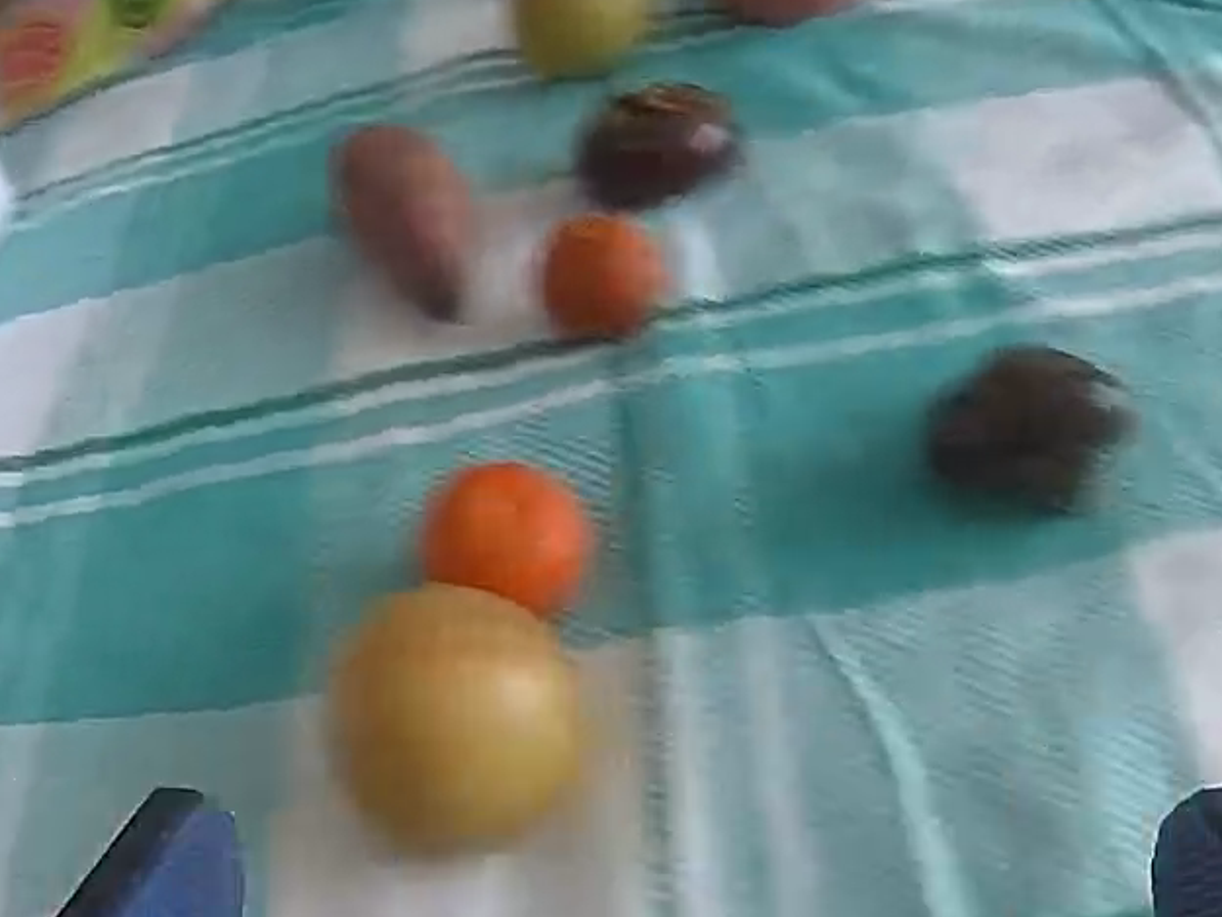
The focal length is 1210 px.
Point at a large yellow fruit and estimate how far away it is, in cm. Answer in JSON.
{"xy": [450, 697], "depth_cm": 19.2}
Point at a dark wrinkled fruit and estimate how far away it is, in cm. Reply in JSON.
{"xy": [1025, 433], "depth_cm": 23.0}
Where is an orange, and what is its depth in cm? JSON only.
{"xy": [503, 528], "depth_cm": 23.6}
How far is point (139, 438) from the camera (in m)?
0.317
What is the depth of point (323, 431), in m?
0.303
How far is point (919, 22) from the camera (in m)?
0.391
